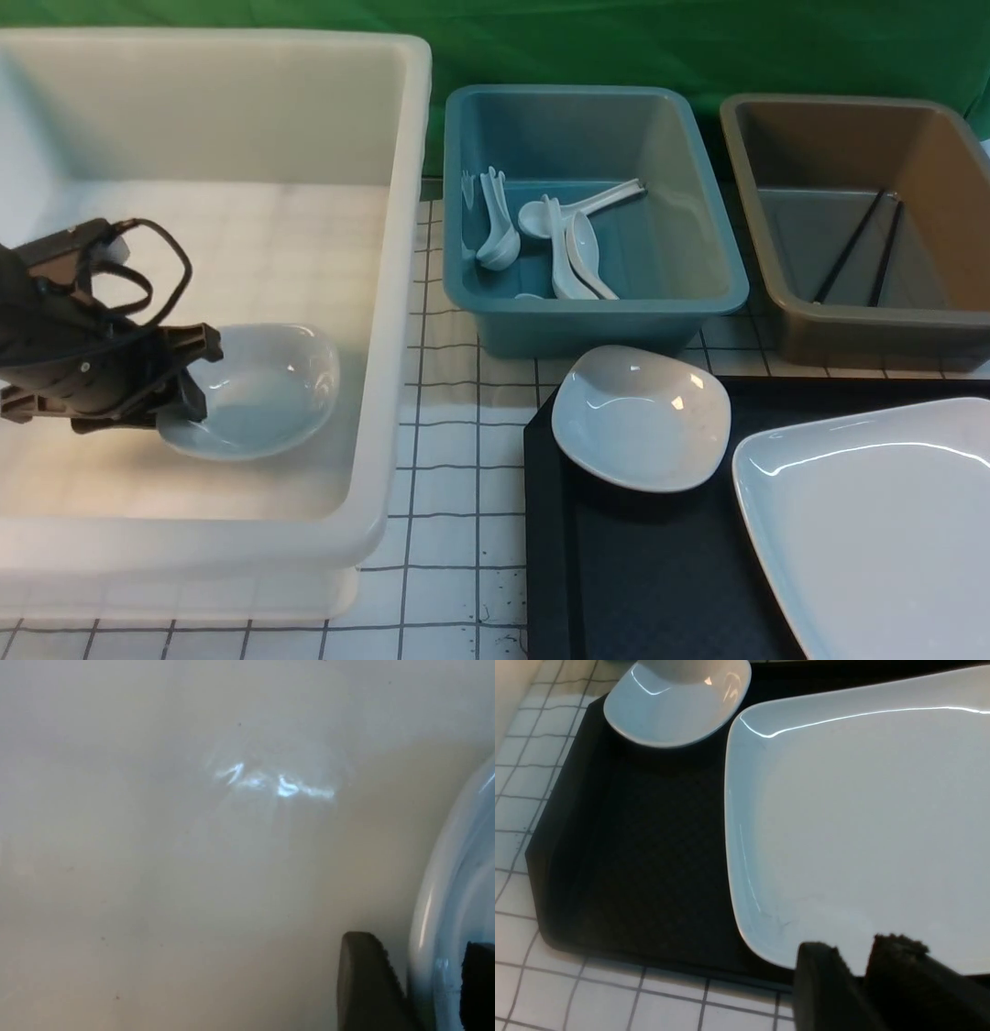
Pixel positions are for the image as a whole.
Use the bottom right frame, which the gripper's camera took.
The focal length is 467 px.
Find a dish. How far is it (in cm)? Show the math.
Pixel: (673, 706)
Opposite edges: (604, 704), (740, 704)
Size in the image = 740 − 604 = 136 px
Actual size ≈ 12.7 cm
Distance = focal length × actual size ÷ size in the image = 467 × 12.7 ÷ 136 = 43.6 cm
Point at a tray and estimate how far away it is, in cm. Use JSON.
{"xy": [647, 866], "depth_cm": 39.2}
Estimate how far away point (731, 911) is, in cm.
35.2
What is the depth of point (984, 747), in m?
0.363
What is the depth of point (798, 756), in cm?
40.4
